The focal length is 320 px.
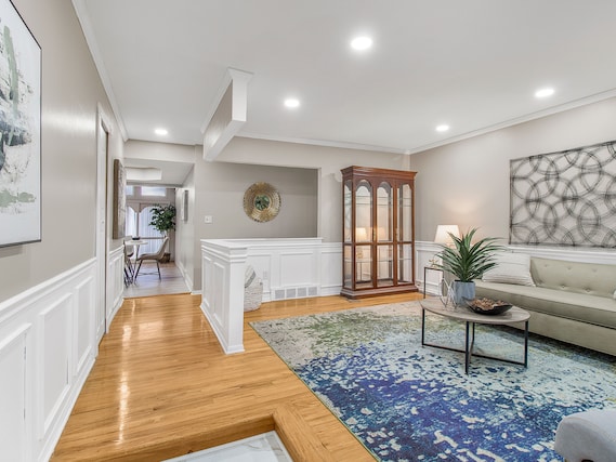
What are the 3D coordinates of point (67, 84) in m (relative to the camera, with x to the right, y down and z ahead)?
(-1.36, -0.83, 1.81)

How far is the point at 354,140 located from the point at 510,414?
4.13 m

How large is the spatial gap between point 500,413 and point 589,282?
2186 mm

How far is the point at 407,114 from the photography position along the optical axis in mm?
3885

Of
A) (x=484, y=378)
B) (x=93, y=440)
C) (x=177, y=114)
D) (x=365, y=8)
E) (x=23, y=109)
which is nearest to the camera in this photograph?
(x=23, y=109)

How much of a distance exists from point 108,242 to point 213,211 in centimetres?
199

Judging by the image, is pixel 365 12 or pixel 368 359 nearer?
pixel 365 12

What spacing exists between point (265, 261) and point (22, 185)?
3.73 m

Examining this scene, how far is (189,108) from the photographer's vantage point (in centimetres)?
365

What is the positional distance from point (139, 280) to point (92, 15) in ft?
17.6

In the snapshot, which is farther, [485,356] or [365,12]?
[485,356]

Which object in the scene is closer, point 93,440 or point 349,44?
point 93,440

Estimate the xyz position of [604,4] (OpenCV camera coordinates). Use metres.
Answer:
(1.78, -1.36, 1.96)

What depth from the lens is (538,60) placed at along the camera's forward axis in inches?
102

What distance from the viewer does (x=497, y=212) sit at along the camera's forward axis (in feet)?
14.1

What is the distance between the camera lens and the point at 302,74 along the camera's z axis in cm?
285

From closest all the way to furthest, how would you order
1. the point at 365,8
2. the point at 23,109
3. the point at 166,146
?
1. the point at 23,109
2. the point at 365,8
3. the point at 166,146

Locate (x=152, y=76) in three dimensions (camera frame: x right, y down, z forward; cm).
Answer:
(-140, -139, 288)

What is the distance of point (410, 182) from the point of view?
5.33 m

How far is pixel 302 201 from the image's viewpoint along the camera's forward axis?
232 inches

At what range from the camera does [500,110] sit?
3763 millimetres

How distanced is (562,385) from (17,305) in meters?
3.08

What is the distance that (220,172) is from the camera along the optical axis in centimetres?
517
